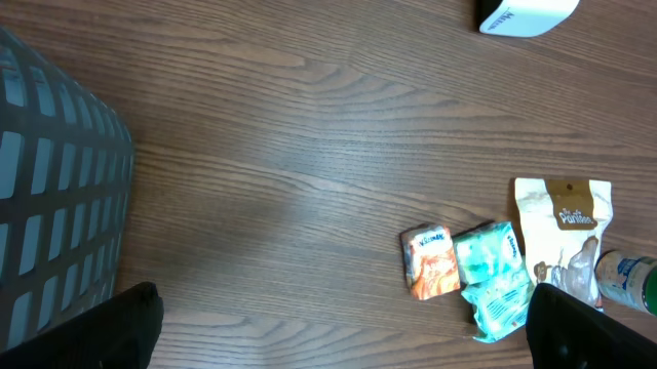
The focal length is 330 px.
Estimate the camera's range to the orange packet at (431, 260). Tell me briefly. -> Roughly 363 mm.
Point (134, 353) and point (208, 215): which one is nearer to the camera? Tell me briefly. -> Closer: point (134, 353)
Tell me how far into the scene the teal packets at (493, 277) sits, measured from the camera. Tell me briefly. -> About 380 mm.
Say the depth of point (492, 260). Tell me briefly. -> 378 mm, roughly.
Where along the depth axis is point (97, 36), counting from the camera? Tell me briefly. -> Close to 316 mm.
